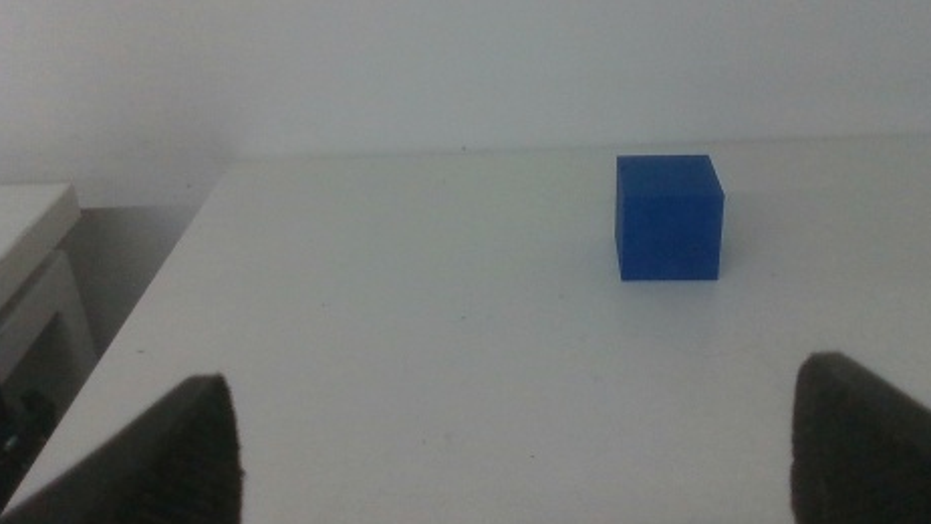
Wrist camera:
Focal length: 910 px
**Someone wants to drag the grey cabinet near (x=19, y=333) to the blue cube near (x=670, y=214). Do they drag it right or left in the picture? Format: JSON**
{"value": "right"}

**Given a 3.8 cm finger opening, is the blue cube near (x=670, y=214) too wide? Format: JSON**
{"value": true}

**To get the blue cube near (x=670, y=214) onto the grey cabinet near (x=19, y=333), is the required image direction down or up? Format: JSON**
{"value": "down"}

